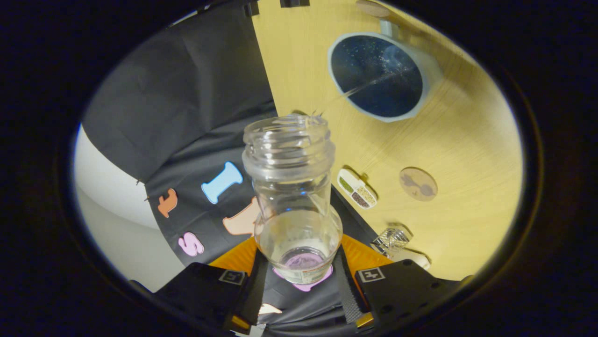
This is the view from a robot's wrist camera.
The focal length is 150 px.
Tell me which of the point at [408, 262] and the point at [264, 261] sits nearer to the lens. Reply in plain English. Looks like the point at [408, 262].
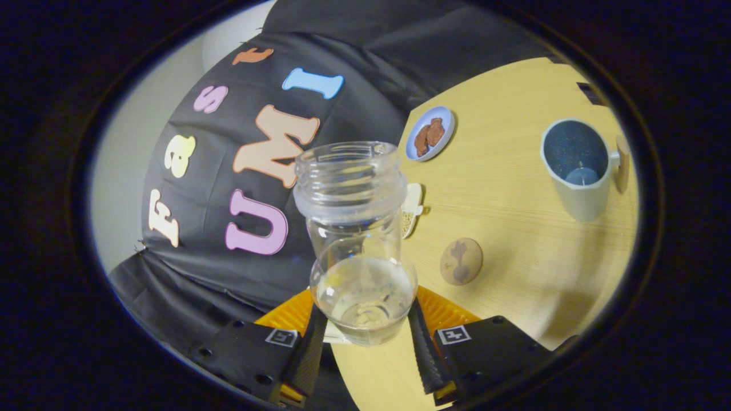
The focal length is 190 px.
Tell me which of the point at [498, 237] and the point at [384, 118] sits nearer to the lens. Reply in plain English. Looks like the point at [498, 237].
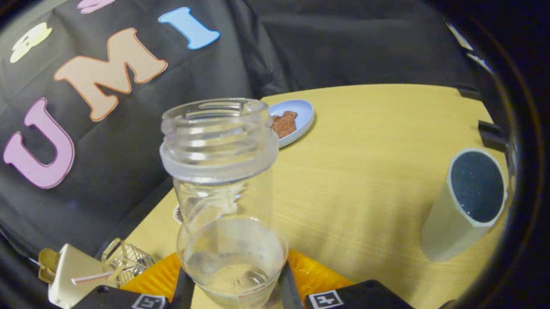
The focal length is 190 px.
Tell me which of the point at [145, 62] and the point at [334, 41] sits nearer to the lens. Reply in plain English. Looks like the point at [145, 62].
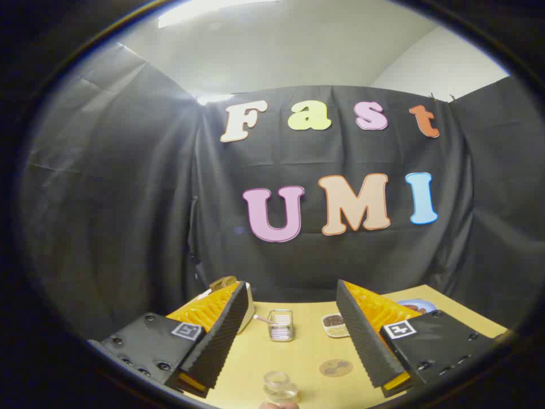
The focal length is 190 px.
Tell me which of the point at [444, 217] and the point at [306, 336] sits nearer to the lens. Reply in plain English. Looks like the point at [306, 336].
